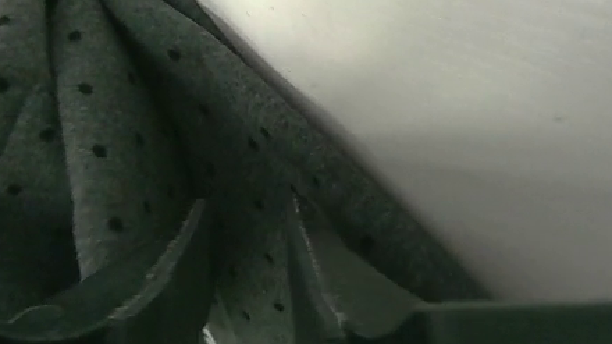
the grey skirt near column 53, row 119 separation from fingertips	0.064 m
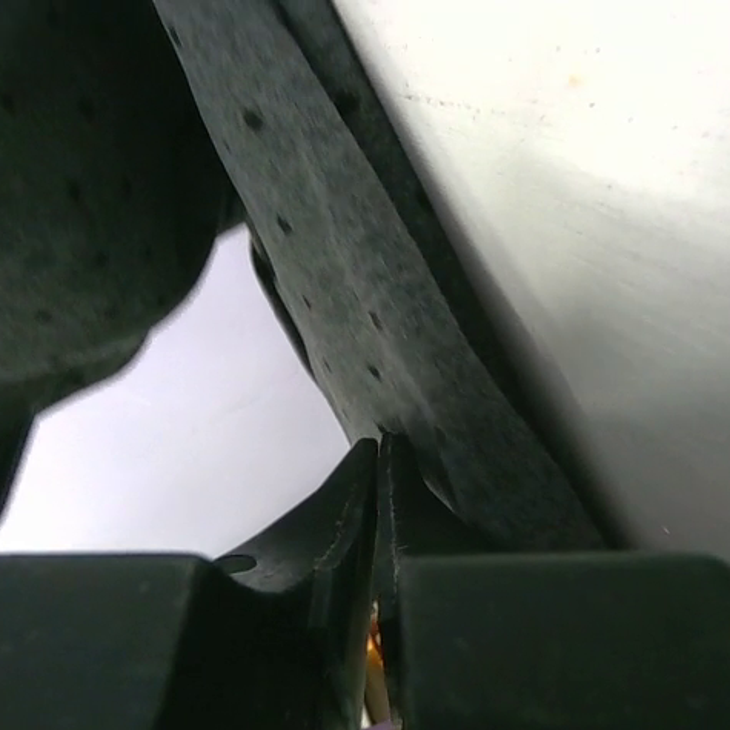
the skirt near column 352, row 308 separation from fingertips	0.037 m
